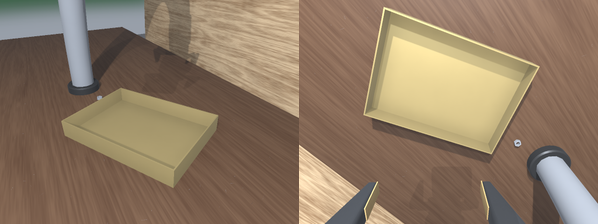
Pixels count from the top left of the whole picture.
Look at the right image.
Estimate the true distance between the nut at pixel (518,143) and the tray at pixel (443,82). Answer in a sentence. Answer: It's about 212 millimetres.
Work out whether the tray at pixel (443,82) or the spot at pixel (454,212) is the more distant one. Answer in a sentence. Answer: I think the spot at pixel (454,212).
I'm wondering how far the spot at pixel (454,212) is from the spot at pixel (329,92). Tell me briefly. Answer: Looks like 422 millimetres.
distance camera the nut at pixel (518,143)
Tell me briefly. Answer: 428 millimetres or so.
